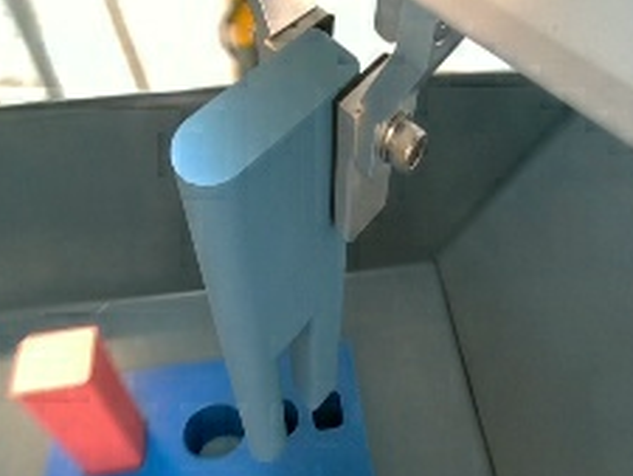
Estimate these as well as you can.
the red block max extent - 9.8 cm
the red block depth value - 22.8 cm
